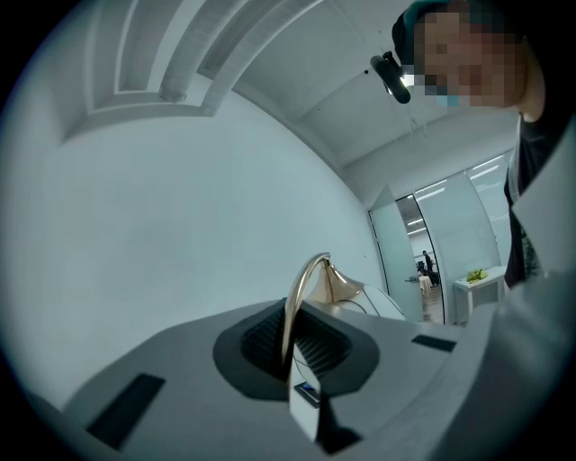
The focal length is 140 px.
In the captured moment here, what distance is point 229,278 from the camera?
390 mm

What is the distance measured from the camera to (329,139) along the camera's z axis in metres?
2.06

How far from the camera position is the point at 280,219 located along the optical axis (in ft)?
2.11

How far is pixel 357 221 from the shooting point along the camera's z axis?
1.71m

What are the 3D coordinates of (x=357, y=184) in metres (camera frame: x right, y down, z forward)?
(1.371, -0.916, 2.447)

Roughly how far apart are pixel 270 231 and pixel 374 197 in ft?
8.00

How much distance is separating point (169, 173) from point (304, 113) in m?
1.82

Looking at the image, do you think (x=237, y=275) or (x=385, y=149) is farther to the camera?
(x=385, y=149)

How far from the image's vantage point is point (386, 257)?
1902 mm

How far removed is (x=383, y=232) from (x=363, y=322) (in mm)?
2378

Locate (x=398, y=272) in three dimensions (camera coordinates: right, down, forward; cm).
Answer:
(157.5, 60.7, 159.4)

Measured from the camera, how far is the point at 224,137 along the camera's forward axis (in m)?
0.55

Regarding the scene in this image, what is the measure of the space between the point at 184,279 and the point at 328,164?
2.36 metres

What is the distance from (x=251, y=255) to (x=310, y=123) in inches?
88.42

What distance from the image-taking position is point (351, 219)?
151.9cm

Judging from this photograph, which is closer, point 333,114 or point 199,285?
point 199,285

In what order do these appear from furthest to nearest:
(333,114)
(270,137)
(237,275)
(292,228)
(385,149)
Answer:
1. (385,149)
2. (333,114)
3. (270,137)
4. (292,228)
5. (237,275)

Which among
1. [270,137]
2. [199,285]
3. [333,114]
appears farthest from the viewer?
[333,114]

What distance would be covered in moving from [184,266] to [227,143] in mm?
561

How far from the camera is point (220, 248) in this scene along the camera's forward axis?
40.0 centimetres

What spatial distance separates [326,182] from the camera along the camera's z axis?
1.29m

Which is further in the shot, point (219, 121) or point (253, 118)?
point (253, 118)

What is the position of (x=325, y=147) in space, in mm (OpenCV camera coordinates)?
(668, -1512, 2200)
